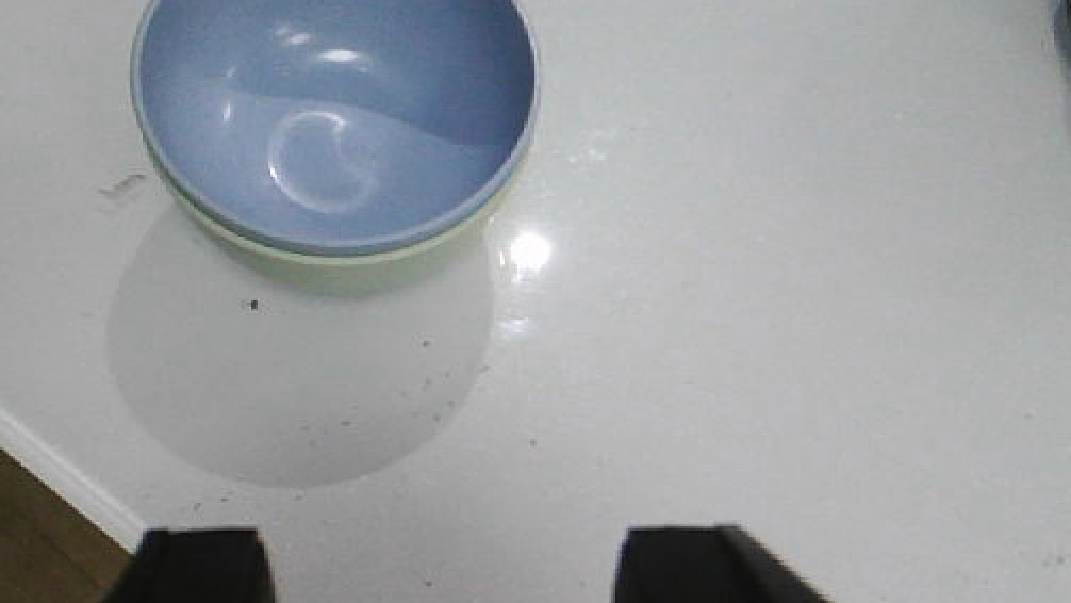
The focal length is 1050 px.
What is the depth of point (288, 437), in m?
0.361
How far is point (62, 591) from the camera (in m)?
1.036
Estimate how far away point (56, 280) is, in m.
0.388
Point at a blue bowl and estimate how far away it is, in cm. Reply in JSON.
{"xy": [333, 62], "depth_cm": 40.3}
